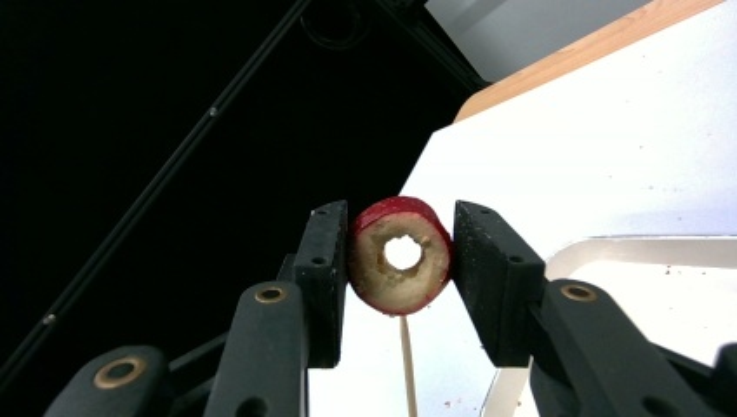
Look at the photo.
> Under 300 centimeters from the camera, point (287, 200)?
yes
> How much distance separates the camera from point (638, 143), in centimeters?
around 27.3 centimeters
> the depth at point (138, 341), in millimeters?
around 1054 millimeters
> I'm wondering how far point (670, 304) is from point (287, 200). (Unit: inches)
around 44.2 inches
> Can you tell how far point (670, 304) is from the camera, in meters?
around 0.192 meters
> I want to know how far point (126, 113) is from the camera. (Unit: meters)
around 1.058 meters
